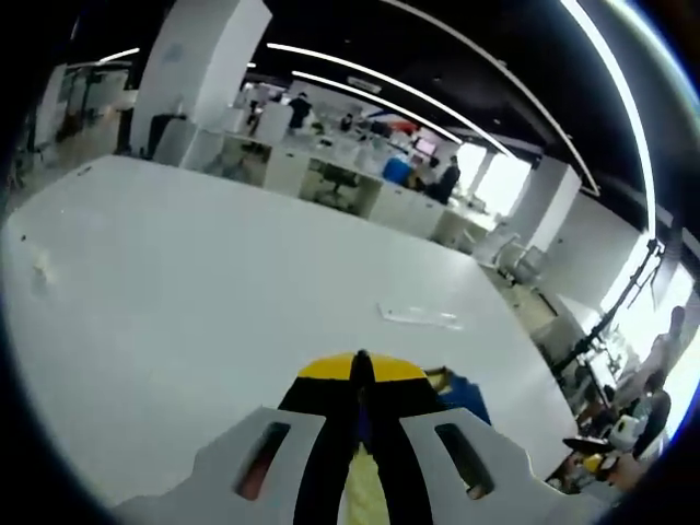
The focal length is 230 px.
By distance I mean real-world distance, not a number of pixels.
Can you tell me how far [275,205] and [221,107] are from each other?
7.818 ft

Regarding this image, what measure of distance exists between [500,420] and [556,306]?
4.87 meters

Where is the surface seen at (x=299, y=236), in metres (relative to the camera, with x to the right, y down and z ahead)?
(-0.198, -0.062, 0.737)

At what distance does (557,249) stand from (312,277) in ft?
17.68

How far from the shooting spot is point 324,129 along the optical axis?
483.8cm

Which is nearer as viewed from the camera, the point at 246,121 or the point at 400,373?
the point at 400,373

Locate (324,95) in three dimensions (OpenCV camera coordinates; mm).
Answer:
(-1001, -4501, 5358)

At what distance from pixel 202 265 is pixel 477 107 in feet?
17.21

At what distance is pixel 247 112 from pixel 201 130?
57.9 centimetres

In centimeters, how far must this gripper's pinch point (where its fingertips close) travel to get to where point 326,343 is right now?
34.3

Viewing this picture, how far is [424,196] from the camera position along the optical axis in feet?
8.06

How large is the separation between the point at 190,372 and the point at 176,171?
0.98 meters

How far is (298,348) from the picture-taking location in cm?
40.2

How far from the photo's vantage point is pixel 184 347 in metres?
0.29

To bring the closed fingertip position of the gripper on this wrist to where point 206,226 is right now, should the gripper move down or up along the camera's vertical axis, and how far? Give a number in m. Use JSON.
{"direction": "up", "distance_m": 0.136}

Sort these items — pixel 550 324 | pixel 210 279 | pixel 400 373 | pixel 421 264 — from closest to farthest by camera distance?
pixel 400 373 < pixel 210 279 < pixel 421 264 < pixel 550 324

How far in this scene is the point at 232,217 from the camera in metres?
0.68

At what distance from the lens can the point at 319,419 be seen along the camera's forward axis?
0.181 feet

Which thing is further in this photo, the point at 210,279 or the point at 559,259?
the point at 559,259

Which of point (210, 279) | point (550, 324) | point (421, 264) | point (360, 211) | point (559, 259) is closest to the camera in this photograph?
point (210, 279)

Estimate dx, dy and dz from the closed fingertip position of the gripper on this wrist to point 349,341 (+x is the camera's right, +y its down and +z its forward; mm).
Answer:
(-19, 130, 340)

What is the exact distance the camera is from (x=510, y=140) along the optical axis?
426.5 centimetres

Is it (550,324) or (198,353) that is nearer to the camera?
(198,353)

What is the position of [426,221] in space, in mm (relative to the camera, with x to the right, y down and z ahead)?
(761, -396, 2585)

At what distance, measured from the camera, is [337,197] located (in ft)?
11.13

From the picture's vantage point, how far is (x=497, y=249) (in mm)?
2300

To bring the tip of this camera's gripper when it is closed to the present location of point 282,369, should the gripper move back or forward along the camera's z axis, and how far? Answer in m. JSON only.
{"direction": "forward", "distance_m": 0.227}
